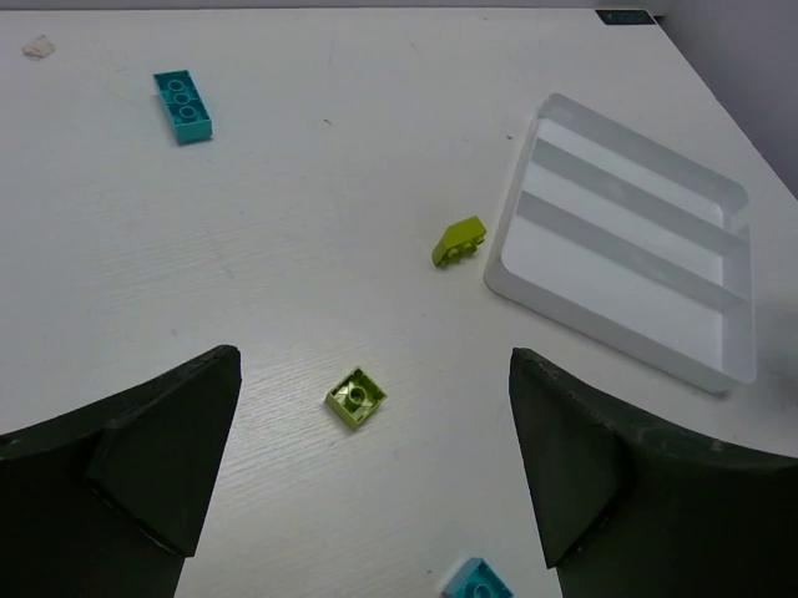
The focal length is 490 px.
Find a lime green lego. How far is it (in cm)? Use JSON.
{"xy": [461, 239], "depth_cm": 43.0}
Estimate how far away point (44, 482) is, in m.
0.062
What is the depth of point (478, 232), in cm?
43.8
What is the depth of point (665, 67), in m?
0.704
